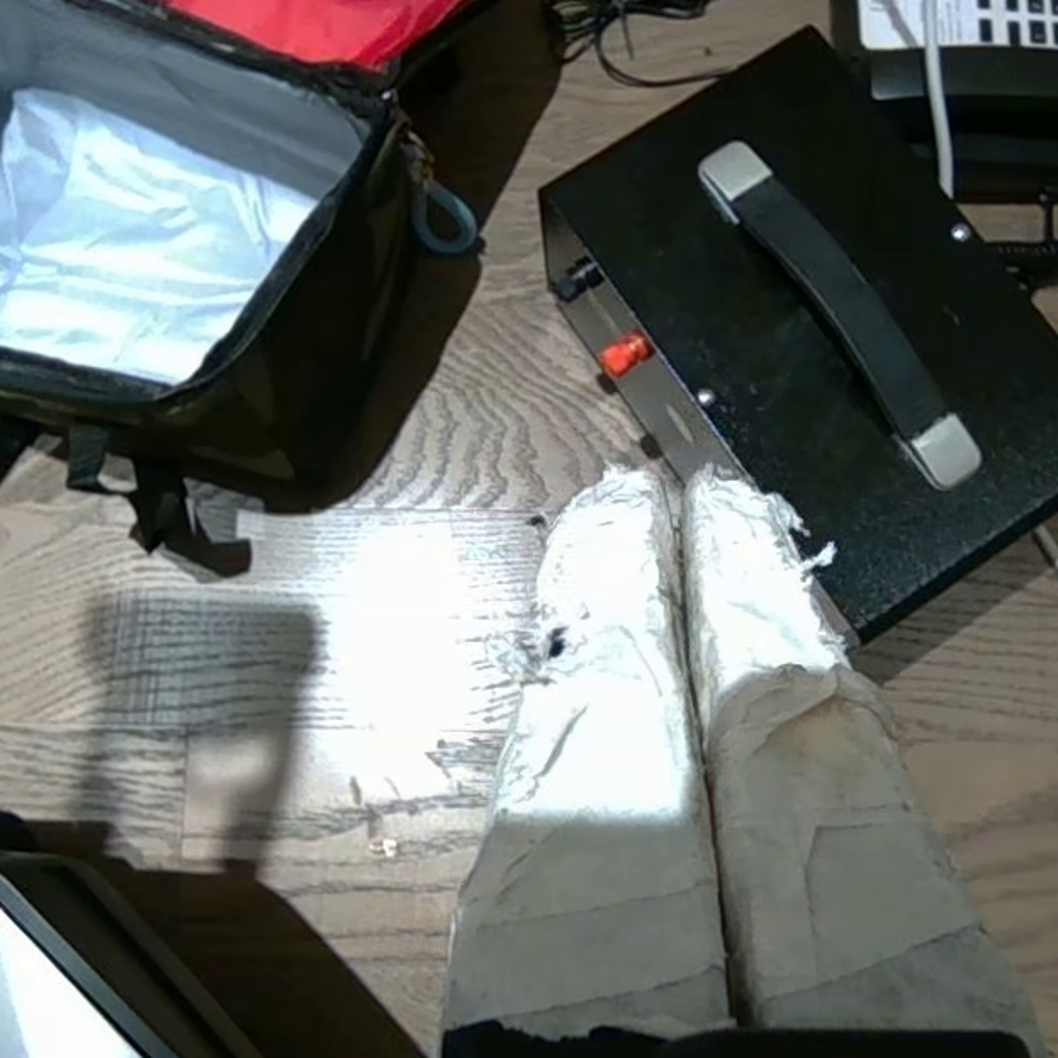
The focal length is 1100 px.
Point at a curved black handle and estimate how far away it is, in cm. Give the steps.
Pixel: (751, 194)
Edge pixels: (721, 150), (971, 474)
Size in pixels = √((971 - 721)² + (474 - 150)²) = 409 px
Real size ≈ 20.3 cm
Distance = focal length · real size / size in pixels = 1100 · 20.3 / 409 = 54.6 cm
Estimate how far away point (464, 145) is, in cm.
71.4
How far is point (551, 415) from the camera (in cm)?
68.4
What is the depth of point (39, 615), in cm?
66.1
